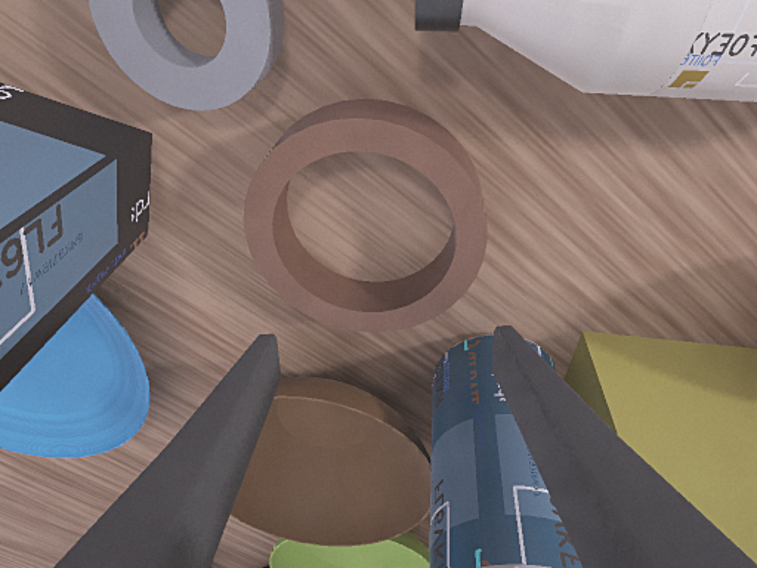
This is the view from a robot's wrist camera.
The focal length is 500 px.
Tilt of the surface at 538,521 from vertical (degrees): 0
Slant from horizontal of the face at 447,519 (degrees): 90
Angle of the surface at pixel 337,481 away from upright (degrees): 49
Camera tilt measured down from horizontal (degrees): 54
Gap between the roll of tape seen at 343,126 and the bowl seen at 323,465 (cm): 3.0
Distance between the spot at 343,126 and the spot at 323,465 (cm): 22.7
